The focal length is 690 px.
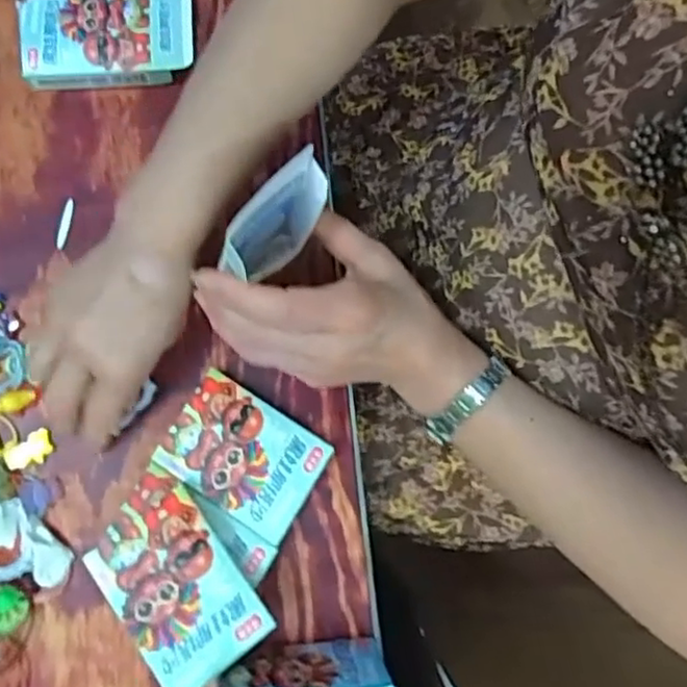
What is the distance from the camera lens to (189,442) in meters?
0.427

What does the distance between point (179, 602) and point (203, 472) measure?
71mm

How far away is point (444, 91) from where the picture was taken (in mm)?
522

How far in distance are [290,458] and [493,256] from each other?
170 mm

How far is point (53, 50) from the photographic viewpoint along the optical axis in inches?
17.54

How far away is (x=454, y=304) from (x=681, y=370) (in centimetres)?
20.0

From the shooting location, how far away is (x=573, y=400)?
41.0 cm

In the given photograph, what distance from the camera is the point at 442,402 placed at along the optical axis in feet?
1.297

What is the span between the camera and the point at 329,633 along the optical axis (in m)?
0.451

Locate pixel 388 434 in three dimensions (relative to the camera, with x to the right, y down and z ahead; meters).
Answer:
(0.028, 0.058, 0.501)

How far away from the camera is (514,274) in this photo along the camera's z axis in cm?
39.5

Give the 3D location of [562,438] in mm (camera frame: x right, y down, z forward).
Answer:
(109, 44, 380)

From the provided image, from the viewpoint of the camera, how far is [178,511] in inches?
15.71

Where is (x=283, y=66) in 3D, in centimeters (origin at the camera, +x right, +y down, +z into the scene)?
(-3.2, -14.6, 34.0)

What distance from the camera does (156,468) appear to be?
424 millimetres

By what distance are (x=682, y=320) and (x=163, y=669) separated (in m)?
0.311

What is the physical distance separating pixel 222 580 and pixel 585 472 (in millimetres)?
200

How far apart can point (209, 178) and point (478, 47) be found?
0.281 meters
